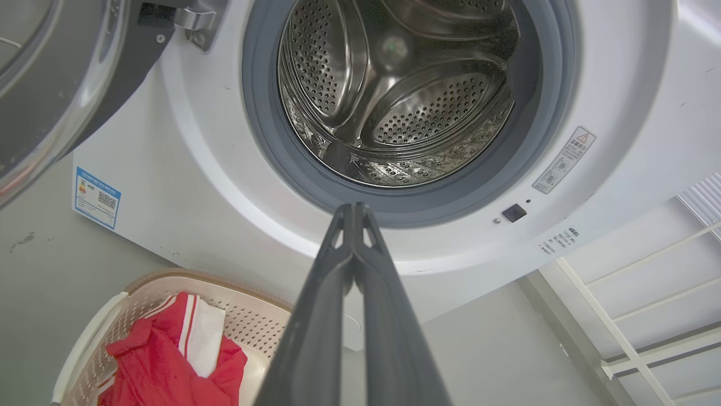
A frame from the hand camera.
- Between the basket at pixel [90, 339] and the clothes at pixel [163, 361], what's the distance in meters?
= 0.094
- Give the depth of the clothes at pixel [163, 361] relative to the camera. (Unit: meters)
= 0.352
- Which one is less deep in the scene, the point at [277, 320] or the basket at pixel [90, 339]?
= basket at pixel [90, 339]
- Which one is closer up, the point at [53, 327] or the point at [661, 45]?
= point at [661, 45]
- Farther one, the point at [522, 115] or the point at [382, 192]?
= point at [382, 192]
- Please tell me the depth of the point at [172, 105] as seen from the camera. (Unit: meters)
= 0.311
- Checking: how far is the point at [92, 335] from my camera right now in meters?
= 0.291
